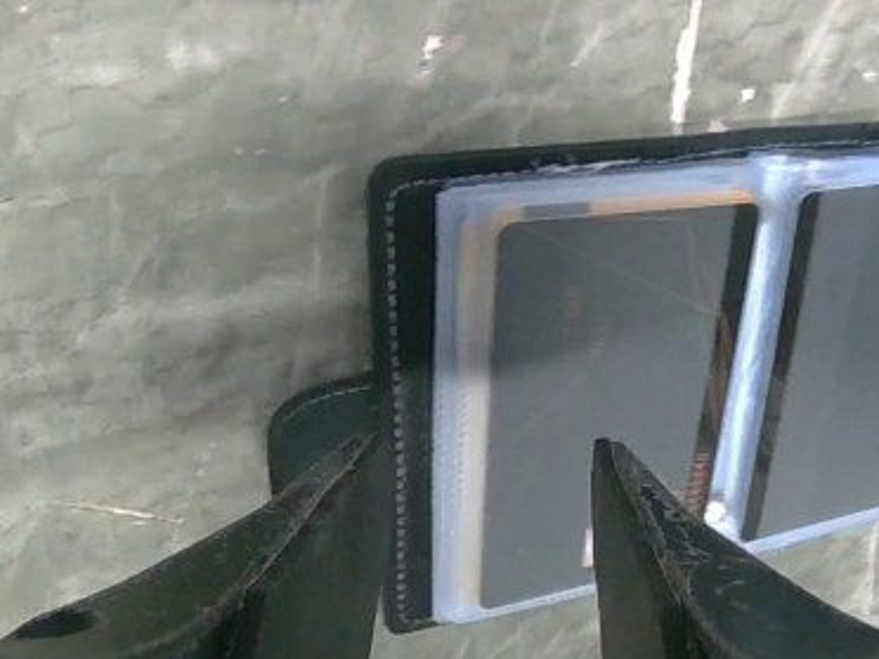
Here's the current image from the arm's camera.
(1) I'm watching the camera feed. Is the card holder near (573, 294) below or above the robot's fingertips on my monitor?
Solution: above
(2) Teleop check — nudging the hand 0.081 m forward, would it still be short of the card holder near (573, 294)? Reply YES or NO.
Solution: NO
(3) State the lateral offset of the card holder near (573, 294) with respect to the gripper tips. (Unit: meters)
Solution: right: 0.007
